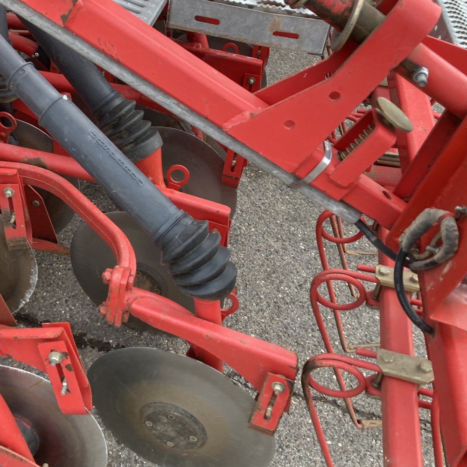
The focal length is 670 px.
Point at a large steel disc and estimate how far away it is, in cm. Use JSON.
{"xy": [29, 411], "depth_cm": 109.7}
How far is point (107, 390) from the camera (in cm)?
112.2
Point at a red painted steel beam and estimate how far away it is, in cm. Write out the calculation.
Location: (215, 338)
Edges: (127, 297), (296, 375)
Span in pixels = sqrt((296 - 127)^2 + (375 - 297)^2) = 186 px
Actual span ≈ 28.0 cm
Depth = focal length * actual span / span in pixels = 670 * 28.0 / 186 = 100.9 cm
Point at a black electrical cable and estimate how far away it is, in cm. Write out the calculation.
Location: (404, 294)
Edges: (399, 249), (425, 332)
Span in pixels = sqrt((425 - 399)^2 + (332 - 249)^2) = 87 px
Actual span ≈ 12.4 cm
Depth = focal length * actual span / span in pixels = 670 * 12.4 / 87 = 95.5 cm
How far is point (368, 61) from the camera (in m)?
0.848
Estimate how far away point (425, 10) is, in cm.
81.4
